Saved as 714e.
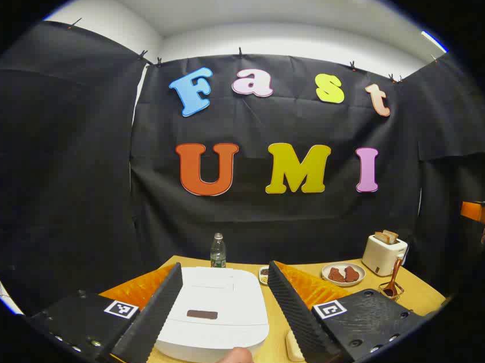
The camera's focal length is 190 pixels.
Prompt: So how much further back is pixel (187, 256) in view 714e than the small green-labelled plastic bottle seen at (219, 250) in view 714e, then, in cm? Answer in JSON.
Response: {"value_cm": 29.6}

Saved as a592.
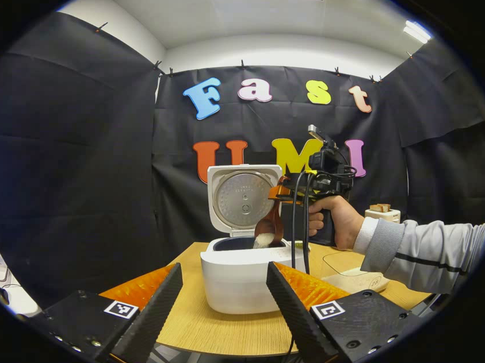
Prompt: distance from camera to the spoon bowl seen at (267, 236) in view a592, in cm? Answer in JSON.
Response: {"value_cm": 44.2}

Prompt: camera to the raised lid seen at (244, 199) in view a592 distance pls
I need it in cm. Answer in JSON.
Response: {"value_cm": 58.1}

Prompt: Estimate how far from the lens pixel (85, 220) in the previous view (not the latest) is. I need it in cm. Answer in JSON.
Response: {"value_cm": 61.4}

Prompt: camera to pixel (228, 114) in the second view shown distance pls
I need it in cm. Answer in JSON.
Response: {"value_cm": 112.6}

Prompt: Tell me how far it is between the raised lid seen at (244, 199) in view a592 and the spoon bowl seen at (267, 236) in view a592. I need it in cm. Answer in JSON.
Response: {"value_cm": 17.6}

